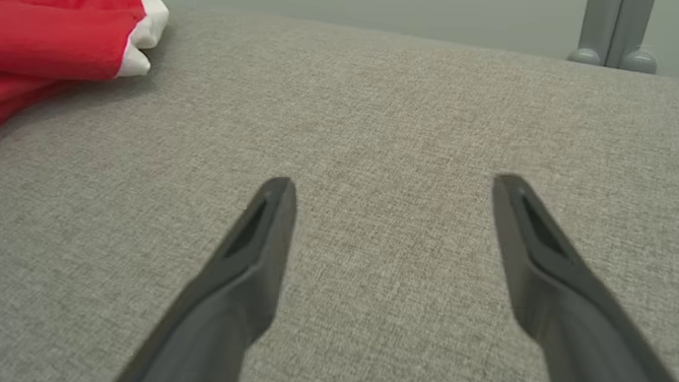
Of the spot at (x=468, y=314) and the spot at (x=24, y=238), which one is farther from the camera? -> the spot at (x=24, y=238)
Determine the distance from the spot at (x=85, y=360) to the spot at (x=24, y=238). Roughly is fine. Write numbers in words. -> seventy millimetres
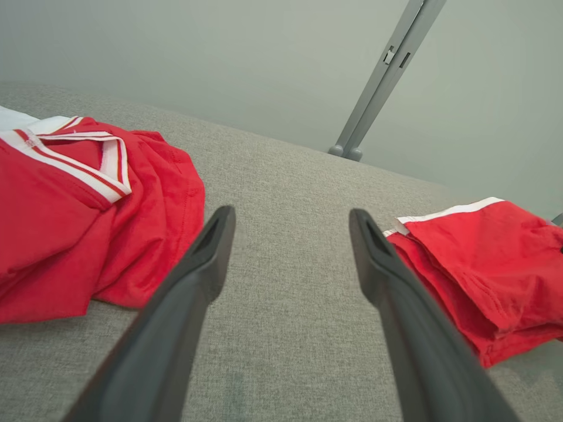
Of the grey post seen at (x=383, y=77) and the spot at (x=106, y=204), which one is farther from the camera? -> the grey post seen at (x=383, y=77)
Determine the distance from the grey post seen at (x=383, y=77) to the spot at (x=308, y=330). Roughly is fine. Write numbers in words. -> five hundred eighty-five millimetres
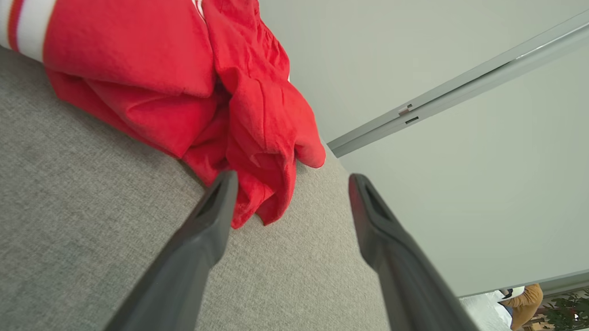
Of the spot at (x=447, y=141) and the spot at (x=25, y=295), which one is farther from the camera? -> the spot at (x=447, y=141)
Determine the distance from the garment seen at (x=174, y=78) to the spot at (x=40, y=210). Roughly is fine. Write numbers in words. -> eighty-five millimetres
